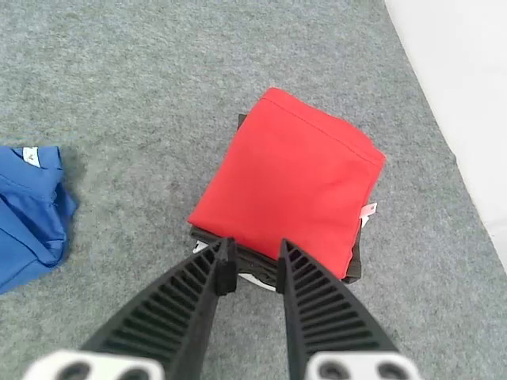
[request] Before the grasp: does the red cloth located at <298, 173> fit within a 24 cm grip aperture? Answer yes or no.
[reply] yes
[request] If I drew a straight line from the white label located at <30, 154> to the blue shirt located at <37, 209>, how long would it be? I need it in centimetres. Just the number.
[reply] 4.8
[request] The blue shirt located at <37, 209> — depth? I need it in centimetres. Just the number.
[reply] 29.6
[request] Work out how far the red cloth located at <298, 173> is from the camera's viewpoint. I need it in centimetres. Just the number.
[reply] 33.4
